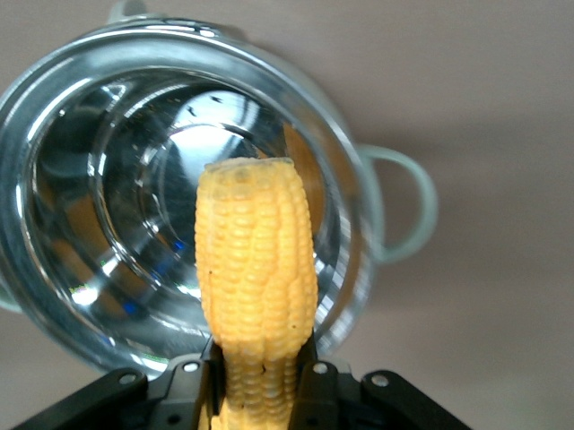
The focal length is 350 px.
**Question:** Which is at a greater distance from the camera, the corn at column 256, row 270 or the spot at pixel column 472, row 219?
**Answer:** The spot at pixel column 472, row 219.

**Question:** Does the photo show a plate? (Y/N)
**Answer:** N.

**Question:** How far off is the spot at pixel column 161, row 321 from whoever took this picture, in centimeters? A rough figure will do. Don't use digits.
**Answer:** Twenty-eight centimetres.

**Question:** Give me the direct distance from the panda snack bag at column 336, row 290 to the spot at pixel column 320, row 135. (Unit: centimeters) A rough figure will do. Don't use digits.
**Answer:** Not found.

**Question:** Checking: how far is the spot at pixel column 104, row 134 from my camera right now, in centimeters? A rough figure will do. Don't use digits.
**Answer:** Twenty-seven centimetres.

